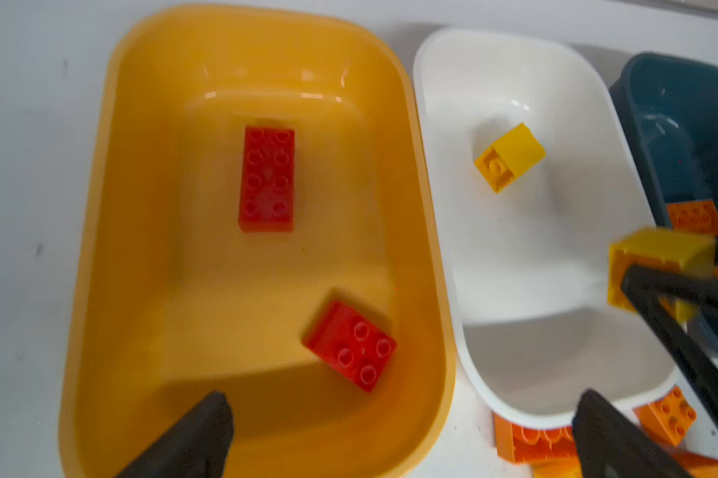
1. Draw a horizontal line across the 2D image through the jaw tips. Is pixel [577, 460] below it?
Yes.
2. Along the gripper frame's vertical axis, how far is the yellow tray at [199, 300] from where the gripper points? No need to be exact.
The gripper's vertical error to the yellow tray at [199, 300], expressed in its own frame, is 0.06 meters down.
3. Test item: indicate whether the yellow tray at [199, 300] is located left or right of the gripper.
Left, I think.
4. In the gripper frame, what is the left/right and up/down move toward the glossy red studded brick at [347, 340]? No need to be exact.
The sideways and vertical offset from the gripper's axis to the glossy red studded brick at [347, 340] is 0.03 meters left and 0.07 meters down.
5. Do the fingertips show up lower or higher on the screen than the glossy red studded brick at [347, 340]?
The fingertips are lower in the 2D image.
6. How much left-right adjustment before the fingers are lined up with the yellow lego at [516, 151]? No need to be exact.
I'd say 0.09 meters right.
